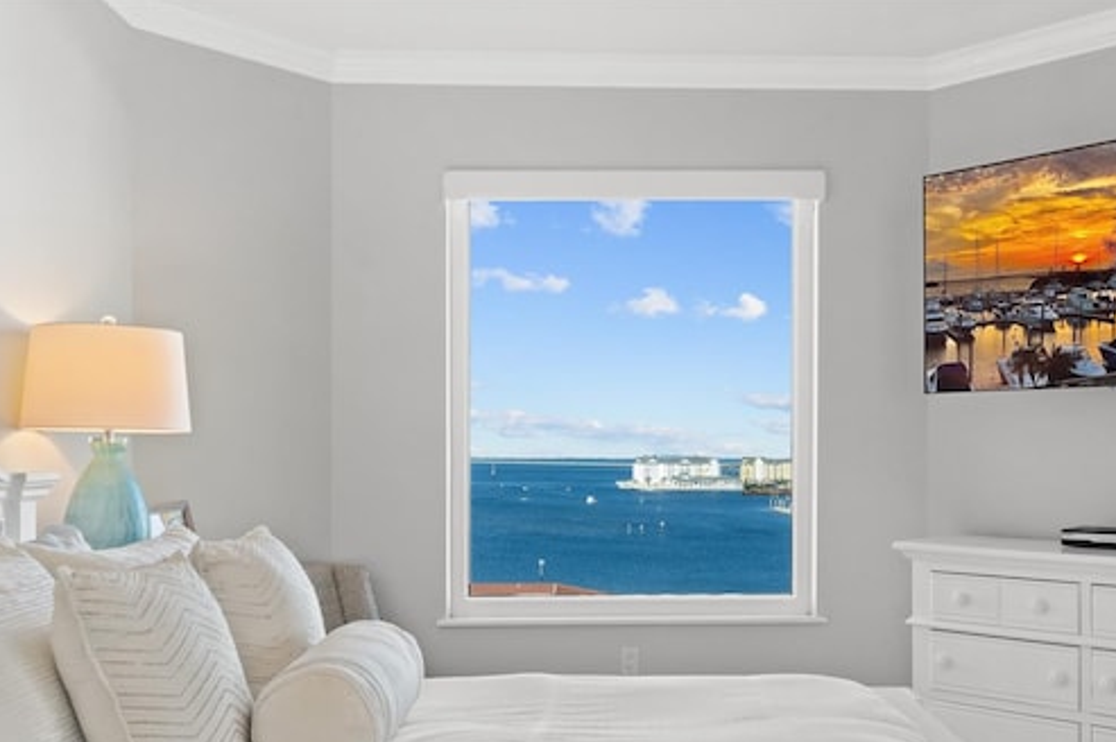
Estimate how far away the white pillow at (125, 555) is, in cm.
201.6
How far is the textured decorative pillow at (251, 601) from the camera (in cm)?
191.7
